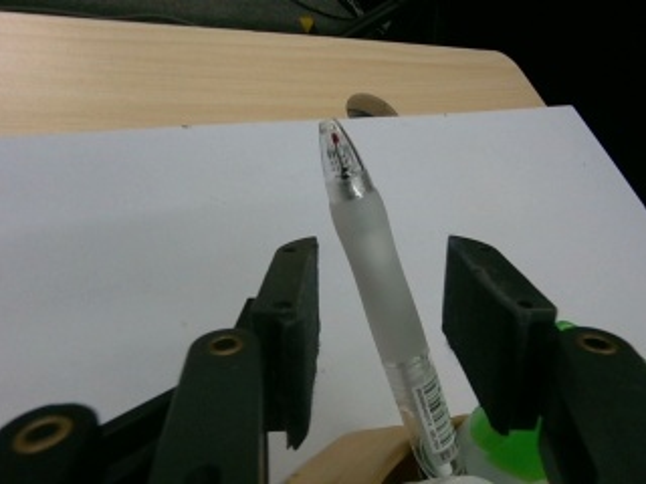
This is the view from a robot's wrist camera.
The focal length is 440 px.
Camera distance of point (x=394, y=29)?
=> 50.3 in
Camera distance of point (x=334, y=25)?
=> 57.8 in
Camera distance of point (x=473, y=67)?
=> 17.1 in
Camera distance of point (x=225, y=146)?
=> 9.3 in
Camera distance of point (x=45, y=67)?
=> 9.4 in
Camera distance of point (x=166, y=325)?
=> 7.2 in
